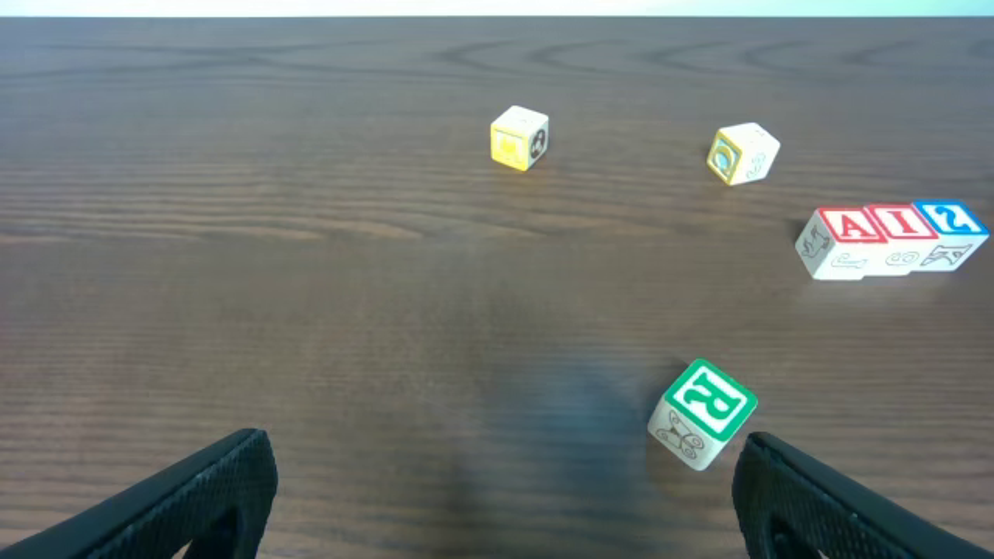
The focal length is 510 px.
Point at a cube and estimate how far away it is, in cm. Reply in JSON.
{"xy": [519, 129], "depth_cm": 34.2}
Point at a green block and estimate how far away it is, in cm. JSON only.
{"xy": [716, 402], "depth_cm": 20.7}
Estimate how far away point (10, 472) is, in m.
0.215
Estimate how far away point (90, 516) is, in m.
0.062
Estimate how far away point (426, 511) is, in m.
0.207
